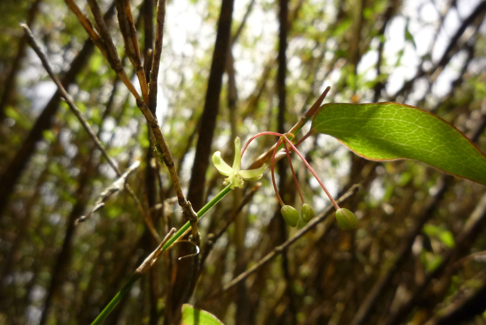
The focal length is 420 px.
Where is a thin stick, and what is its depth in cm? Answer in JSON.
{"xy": [83, 121], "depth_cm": 13.8}
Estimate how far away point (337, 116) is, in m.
0.122
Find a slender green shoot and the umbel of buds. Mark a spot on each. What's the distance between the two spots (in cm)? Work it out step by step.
Slender green shoot: pixel (165, 248), depth ≈ 12.0 cm
Umbel of buds: pixel (258, 173), depth ≈ 11.1 cm
Offset in the image plane ≈ 3.4 cm
Depth offset = 12.0 - 11.1 = 0.9 cm
Distance = √(offset in the image plane² + depth offset²) = √(3.4² + 0.9²) = 3.5 cm
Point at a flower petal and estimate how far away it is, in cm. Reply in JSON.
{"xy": [237, 154], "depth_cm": 10.7}
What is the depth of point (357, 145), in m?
0.126
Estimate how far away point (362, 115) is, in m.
0.120
